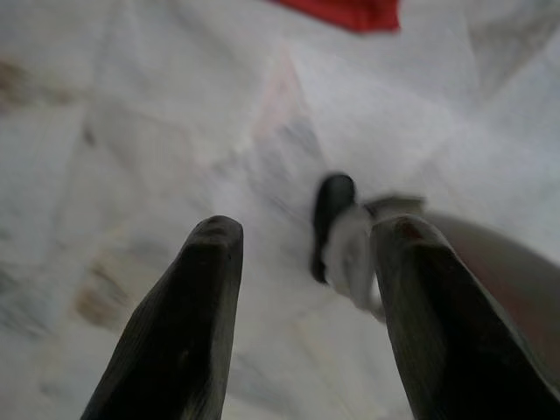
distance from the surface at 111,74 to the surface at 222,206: 27.7 centimetres
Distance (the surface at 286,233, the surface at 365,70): 29.6 centimetres
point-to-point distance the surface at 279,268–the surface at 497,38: 52.0 centimetres
